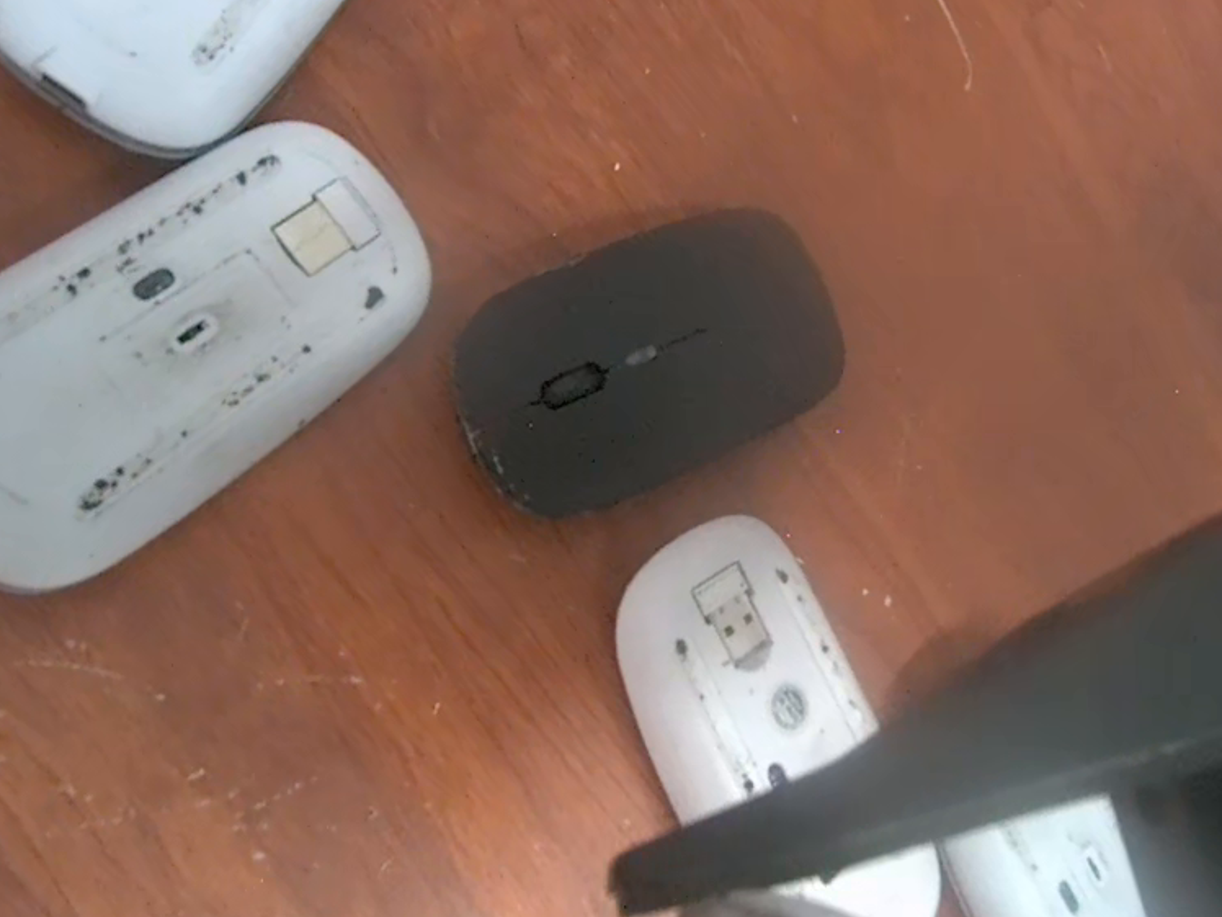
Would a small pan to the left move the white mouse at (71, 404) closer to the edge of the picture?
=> no
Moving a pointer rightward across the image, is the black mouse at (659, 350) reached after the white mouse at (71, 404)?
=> yes
